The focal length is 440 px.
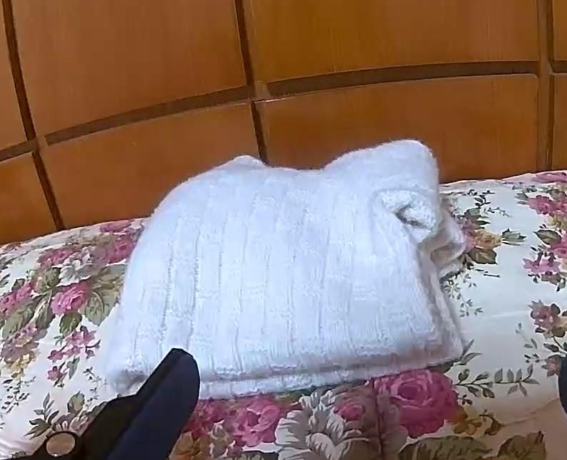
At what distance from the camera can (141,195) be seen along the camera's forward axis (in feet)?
2.135

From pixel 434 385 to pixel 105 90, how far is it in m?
0.577

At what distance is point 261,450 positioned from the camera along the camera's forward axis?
0.221 m

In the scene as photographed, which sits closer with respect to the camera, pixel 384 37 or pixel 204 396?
pixel 204 396

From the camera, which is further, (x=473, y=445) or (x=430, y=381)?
(x=430, y=381)

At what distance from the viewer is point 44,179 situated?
66.6 centimetres

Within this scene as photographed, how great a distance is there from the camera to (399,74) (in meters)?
0.519

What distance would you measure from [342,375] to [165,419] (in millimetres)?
169

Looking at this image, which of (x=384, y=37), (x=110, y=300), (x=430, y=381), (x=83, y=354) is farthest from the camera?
(x=384, y=37)

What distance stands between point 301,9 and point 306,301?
402 mm

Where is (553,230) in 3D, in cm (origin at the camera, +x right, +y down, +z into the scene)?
(25.3, 0.0, 35.8)

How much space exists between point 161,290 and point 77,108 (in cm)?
45.5

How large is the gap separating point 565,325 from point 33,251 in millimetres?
629

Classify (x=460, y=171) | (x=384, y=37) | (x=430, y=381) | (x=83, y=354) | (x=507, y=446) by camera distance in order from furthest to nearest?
1. (x=460, y=171)
2. (x=384, y=37)
3. (x=83, y=354)
4. (x=430, y=381)
5. (x=507, y=446)

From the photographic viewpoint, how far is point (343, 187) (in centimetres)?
32.8

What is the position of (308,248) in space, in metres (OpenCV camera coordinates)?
(0.016, 0.012, 0.285)

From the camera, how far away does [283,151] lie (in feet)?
1.933

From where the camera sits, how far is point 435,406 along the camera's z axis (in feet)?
0.719

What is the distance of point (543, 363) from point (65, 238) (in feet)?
2.030

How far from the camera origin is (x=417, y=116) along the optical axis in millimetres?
540

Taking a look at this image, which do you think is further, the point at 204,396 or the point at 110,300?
the point at 110,300

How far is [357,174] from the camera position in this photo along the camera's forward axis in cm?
33.8

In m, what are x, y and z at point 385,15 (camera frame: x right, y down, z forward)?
(0.115, -0.268, 0.488)
